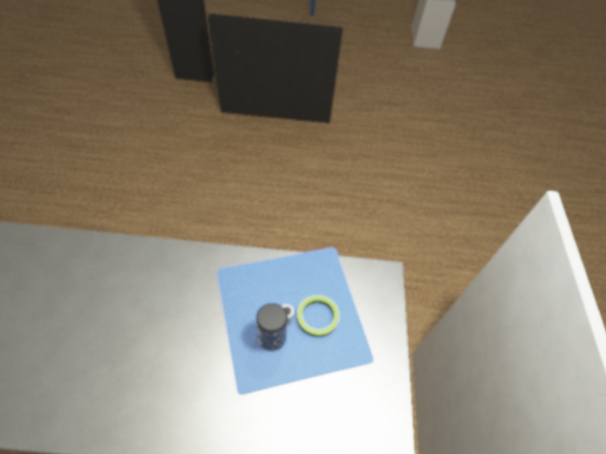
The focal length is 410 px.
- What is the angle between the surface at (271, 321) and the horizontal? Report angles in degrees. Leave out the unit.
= 1
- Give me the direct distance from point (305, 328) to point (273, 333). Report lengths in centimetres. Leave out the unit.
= 12
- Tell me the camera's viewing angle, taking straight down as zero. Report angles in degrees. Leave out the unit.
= 37
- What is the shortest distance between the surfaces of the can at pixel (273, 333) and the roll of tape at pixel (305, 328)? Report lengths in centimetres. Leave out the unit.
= 4
